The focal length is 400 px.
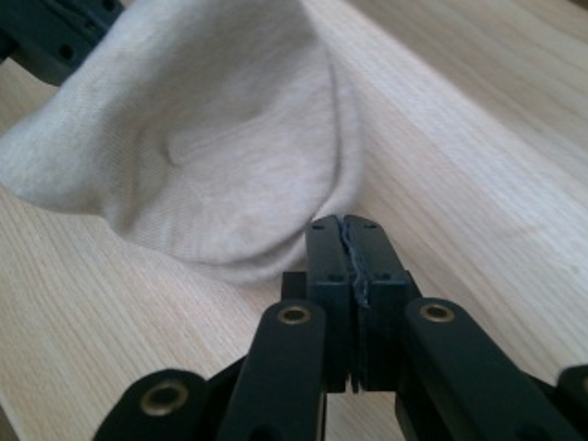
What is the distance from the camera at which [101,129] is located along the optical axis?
92mm

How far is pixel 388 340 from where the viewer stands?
6.3 cm

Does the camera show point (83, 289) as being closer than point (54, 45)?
No

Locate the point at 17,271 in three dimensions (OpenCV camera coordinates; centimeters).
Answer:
(-9.6, 1.8, 14.1)

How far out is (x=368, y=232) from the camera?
0.079 metres

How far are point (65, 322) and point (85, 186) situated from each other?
0.195 ft

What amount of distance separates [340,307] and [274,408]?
22mm

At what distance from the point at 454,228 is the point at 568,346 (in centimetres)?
4.2

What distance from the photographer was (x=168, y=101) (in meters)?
0.101

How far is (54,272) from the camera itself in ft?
0.453

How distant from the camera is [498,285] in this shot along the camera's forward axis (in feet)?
0.358

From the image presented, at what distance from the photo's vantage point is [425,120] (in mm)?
125

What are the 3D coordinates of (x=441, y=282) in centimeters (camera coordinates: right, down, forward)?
(4.2, 1.8, 11.2)

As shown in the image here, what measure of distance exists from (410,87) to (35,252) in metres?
0.140

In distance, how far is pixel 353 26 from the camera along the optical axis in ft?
0.452

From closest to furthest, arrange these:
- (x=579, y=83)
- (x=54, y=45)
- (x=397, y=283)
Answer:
1. (x=397, y=283)
2. (x=54, y=45)
3. (x=579, y=83)

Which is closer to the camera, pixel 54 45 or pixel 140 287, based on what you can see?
pixel 54 45

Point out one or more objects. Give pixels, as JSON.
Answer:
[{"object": "sock", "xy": [212, 138]}]
